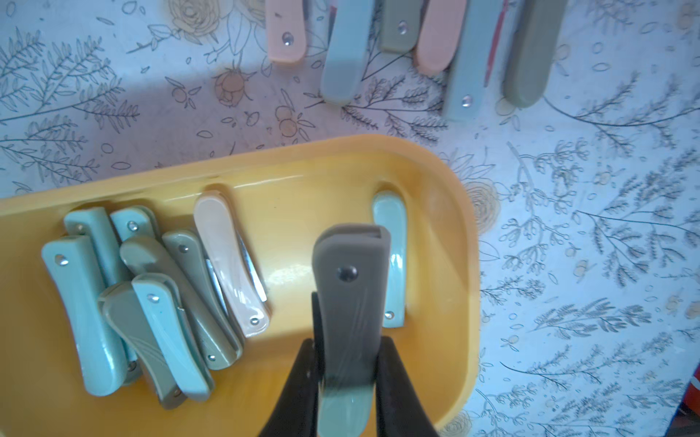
fingertip-to-grey-green folded fruit knife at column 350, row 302 distance - 0.032 metres
